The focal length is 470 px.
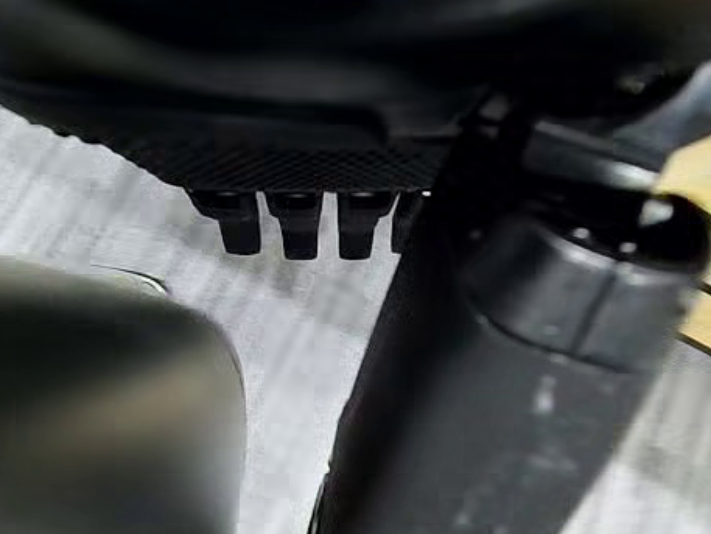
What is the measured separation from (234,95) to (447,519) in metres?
0.057

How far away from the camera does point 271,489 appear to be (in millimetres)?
567

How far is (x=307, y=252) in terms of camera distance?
179 mm

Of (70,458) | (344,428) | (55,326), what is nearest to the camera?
(344,428)

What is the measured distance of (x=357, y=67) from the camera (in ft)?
0.164

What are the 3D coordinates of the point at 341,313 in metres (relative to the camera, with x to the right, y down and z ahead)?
(-0.018, 0.064, 0.636)

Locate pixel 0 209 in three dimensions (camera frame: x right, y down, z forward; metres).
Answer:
(-0.443, -0.071, 0.586)

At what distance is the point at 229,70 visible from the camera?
50mm

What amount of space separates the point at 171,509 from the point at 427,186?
2.78 inches

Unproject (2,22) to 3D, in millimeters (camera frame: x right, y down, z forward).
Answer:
(-34, -23, 47)

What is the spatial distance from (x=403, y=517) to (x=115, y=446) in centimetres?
5.4

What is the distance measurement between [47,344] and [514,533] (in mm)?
108

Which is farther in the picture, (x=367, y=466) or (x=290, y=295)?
(x=290, y=295)

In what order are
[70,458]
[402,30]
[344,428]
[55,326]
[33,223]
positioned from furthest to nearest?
[33,223]
[55,326]
[70,458]
[344,428]
[402,30]

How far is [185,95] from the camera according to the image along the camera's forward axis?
0.052m

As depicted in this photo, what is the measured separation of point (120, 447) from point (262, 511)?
559 mm

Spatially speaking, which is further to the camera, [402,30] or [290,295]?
[290,295]

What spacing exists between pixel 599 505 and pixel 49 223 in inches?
34.06

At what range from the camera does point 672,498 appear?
716 mm

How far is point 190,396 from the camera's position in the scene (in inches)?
5.18

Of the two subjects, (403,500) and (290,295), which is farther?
(290,295)

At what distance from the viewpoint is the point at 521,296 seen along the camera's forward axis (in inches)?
1.82

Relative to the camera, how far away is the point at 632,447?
721 mm
